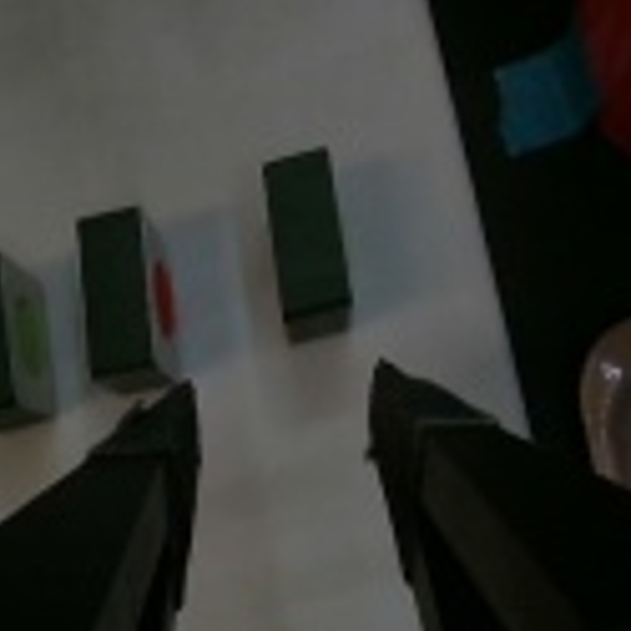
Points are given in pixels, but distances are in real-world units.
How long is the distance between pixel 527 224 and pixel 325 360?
7.5cm

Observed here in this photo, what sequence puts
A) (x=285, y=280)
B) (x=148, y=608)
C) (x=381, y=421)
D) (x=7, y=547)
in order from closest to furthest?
(x=7, y=547)
(x=148, y=608)
(x=381, y=421)
(x=285, y=280)

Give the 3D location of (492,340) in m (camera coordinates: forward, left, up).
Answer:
(0.260, -0.056, -0.006)

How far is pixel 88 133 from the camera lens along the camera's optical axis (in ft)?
0.92

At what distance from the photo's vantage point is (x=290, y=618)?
25.0cm

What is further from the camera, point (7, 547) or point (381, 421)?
point (381, 421)

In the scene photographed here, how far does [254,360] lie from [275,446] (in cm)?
2.2

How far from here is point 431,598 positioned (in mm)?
121

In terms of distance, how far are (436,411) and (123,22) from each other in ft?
0.68

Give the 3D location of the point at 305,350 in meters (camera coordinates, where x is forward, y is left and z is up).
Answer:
(0.263, 0.004, -0.009)

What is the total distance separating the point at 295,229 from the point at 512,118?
8.6cm

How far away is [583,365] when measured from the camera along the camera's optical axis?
0.26 metres

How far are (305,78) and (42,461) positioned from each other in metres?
0.14

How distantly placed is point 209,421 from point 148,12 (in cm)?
11.5

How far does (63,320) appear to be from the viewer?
0.27 metres

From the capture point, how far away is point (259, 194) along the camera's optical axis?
27.2 centimetres

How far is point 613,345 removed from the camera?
0.817 ft

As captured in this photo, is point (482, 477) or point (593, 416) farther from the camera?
point (593, 416)

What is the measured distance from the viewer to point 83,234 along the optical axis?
0.24m

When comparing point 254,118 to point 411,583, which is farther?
point 254,118

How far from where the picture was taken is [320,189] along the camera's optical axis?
23.9 centimetres

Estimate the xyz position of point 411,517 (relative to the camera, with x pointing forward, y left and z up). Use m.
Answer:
(0.129, -0.015, -0.024)

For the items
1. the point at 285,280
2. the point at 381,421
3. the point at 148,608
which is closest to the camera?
the point at 148,608
